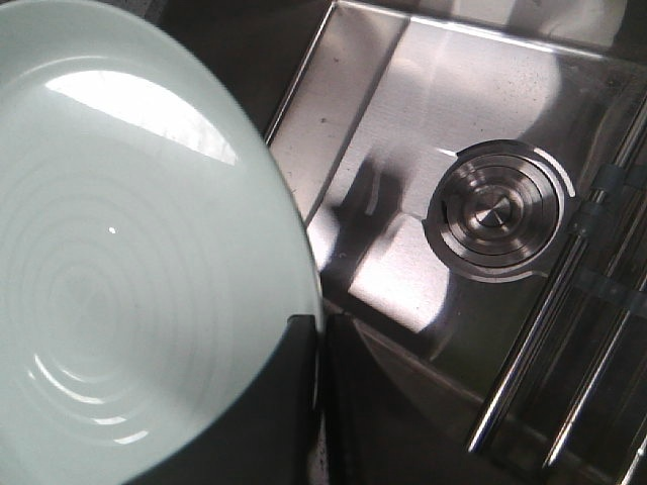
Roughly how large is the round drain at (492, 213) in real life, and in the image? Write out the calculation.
Actual size ≈ 13.0 cm
Edge pixels: (454, 269), (537, 150)
Size in the image = √((537 - 454)² + (269 - 150)²) = 145 px
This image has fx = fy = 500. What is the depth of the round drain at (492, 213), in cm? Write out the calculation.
Depth = focal length · actual size / size in the image = 500 · 13.0 / 145 = 44.8 cm
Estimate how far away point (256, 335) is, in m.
0.14
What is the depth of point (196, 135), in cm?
14.5
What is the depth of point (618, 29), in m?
0.39
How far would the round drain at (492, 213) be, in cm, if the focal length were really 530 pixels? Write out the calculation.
Depth = focal length · actual size / size in the image = 530 · 13.0 / 145 = 47.5 cm
